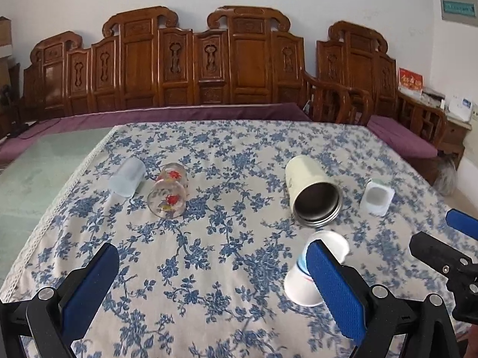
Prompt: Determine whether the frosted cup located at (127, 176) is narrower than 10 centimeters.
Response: yep

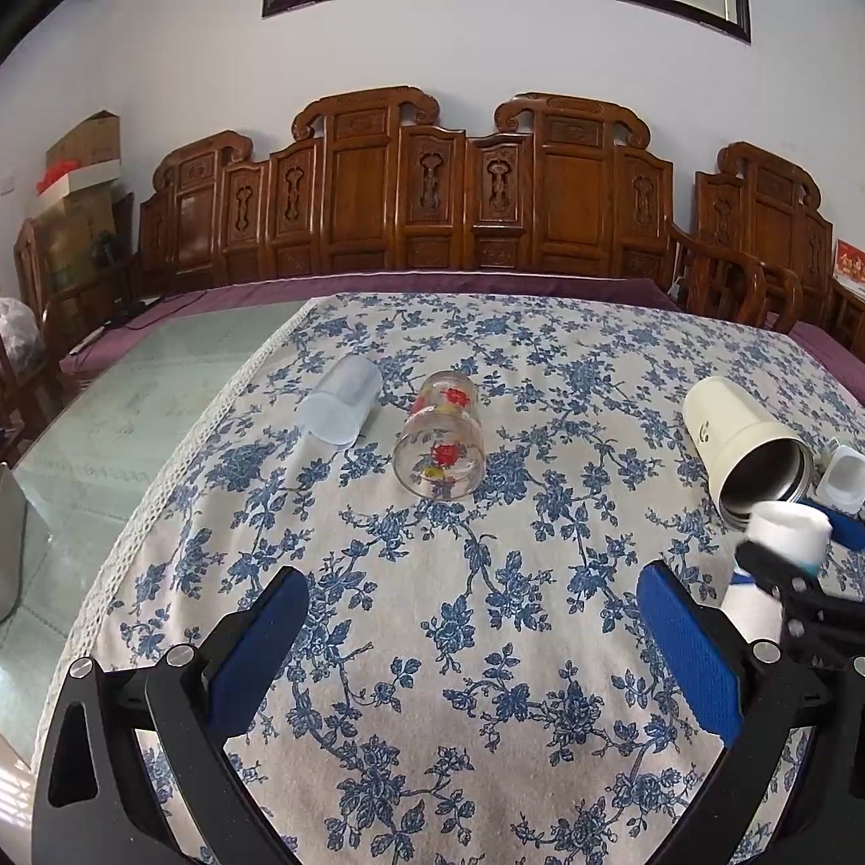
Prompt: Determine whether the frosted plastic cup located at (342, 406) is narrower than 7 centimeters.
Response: yep

